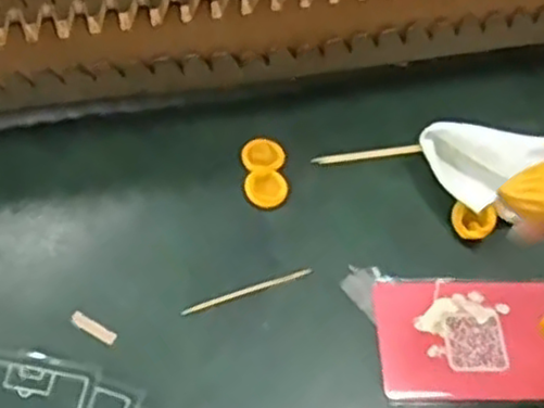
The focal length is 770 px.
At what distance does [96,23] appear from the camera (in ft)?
1.112

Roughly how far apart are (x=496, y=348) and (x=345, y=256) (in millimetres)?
78

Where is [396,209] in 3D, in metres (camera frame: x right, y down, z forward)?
(0.061, 0.002, 0.383)

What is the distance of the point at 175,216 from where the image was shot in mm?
370

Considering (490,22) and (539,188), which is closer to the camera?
(539,188)

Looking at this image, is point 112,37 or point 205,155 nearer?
point 112,37

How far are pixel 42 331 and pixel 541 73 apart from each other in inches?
11.78

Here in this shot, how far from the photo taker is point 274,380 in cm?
33.4

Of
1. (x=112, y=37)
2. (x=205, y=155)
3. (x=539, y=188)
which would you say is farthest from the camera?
(x=205, y=155)

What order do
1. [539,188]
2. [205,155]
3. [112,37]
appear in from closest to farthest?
1. [539,188]
2. [112,37]
3. [205,155]

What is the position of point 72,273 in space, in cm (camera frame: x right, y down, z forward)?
(-9.2, 3.2, 35.1)

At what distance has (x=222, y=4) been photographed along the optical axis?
34.7 centimetres

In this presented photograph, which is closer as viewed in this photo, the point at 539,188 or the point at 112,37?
the point at 539,188

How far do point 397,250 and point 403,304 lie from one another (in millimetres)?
29

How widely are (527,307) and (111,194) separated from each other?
0.666 ft

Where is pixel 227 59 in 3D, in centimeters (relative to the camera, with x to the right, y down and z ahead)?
(-2.2, -7.1, 37.2)

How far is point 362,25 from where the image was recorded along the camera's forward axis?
37.5 cm

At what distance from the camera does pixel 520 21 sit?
400 mm

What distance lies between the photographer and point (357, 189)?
0.386 metres

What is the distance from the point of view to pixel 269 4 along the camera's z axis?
349 mm

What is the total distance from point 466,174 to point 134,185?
16.6 centimetres

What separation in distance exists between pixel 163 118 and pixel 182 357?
13.2 centimetres

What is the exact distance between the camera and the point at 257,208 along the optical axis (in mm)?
373
